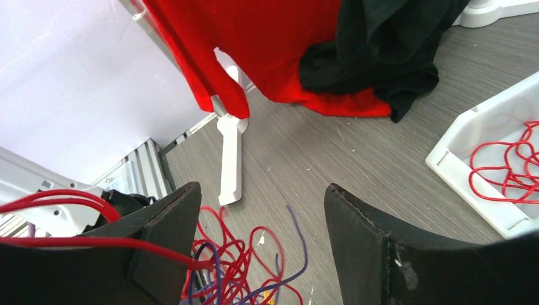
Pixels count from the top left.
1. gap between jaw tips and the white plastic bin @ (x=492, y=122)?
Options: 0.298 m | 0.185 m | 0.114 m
0.298 m
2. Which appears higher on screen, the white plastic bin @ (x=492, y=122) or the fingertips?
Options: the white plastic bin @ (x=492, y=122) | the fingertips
the white plastic bin @ (x=492, y=122)
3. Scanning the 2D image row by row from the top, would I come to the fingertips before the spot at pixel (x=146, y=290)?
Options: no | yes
yes
